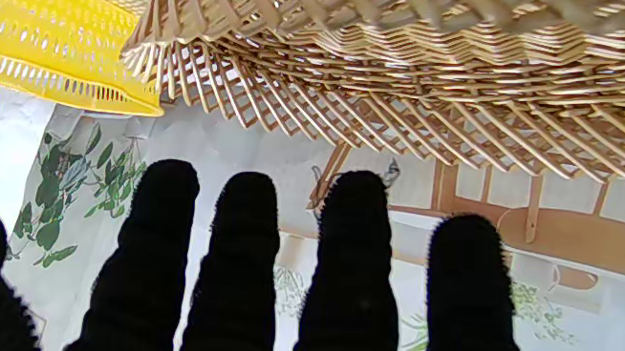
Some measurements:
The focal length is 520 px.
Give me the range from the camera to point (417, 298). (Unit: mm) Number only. 686
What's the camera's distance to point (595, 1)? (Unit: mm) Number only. 123
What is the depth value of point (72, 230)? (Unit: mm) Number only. 965
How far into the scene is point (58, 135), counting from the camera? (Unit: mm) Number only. 1077
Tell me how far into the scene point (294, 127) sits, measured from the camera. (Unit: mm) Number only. 362
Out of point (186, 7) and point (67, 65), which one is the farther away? point (67, 65)
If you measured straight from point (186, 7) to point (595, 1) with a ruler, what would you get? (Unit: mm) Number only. 122
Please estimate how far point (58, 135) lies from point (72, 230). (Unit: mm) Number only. 244
